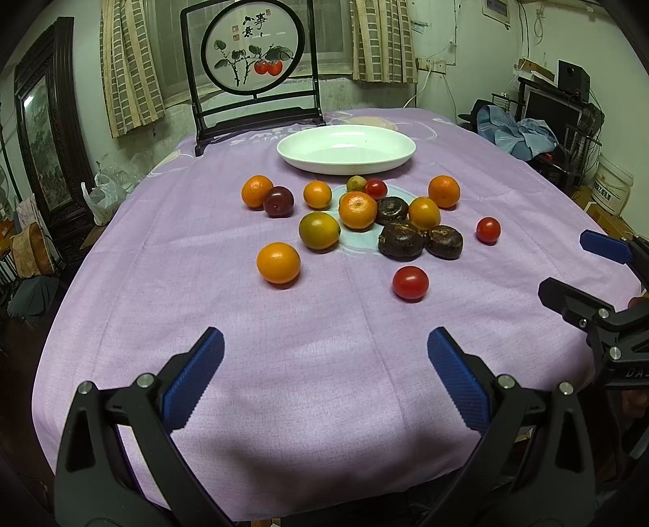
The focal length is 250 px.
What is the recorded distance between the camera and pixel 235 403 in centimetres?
14.1

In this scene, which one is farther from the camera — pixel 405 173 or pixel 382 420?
pixel 405 173

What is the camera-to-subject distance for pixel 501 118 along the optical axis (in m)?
0.930

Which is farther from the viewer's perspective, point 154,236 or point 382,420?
point 154,236

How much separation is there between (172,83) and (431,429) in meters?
1.573

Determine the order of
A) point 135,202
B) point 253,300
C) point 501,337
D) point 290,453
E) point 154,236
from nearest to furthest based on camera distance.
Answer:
point 290,453 < point 501,337 < point 253,300 < point 154,236 < point 135,202

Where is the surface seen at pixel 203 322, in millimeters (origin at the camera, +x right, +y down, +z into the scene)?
(-106, 58, 195)

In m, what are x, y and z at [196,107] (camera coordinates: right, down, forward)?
(-0.352, -0.411, 0.526)

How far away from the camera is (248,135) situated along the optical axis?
23.93 inches

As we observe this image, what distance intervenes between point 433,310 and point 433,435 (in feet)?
0.341

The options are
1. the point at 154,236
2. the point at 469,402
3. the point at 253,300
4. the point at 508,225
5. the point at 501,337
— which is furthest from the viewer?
the point at 154,236

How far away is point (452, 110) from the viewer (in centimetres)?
120.0

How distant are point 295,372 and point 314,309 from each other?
5.8 centimetres

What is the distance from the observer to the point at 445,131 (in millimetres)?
556

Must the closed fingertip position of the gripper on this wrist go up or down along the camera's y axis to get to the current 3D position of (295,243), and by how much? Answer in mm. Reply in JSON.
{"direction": "up", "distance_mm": 50}

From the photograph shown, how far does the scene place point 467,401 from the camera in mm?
65

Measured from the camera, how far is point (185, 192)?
381 mm

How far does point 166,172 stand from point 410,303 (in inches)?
22.00

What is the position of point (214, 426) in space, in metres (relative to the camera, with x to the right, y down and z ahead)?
(-0.073, 0.113, 0.126)

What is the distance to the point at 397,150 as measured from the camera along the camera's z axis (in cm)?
44.3

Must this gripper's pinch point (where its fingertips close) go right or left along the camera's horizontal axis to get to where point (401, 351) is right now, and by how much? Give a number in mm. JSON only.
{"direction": "right", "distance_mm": 56}

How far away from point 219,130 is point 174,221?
0.422m

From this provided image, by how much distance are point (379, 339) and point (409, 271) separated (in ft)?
0.203

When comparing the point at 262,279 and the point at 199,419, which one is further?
the point at 262,279

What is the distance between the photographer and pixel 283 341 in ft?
0.593

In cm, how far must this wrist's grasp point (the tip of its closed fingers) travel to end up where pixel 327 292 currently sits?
8.7

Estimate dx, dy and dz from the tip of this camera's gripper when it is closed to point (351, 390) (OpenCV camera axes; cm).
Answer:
(1.8, 5.2, 1.6)
